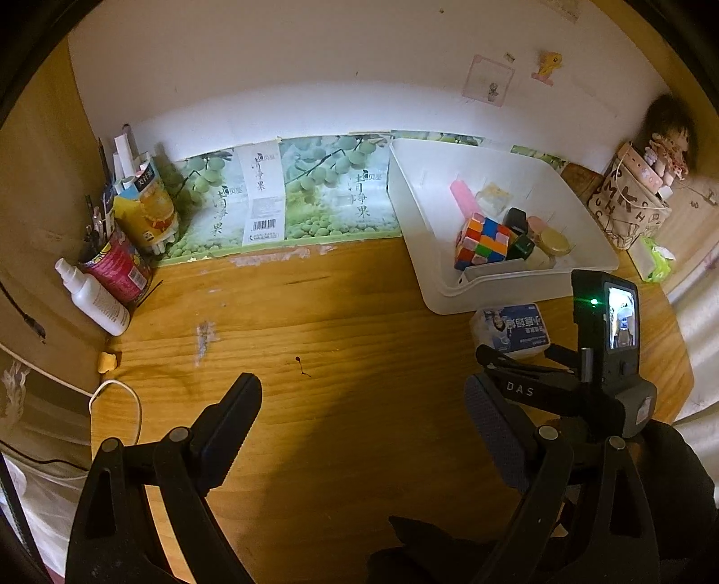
depth at pixel x=419, y=529 (inches) = 7.1
distance from camera to pixel x=493, y=111 (inches) = 11.8
direct distance pixel x=496, y=371–pixel x=455, y=267 (inches) = 6.9
closer to viewer pixel x=130, y=249 vs pixel x=496, y=371 = pixel x=496, y=371
pixel x=453, y=465 z-depth (inches) = 8.7
lens-to-pixel x=259, y=360 distance (inches) = 10.4
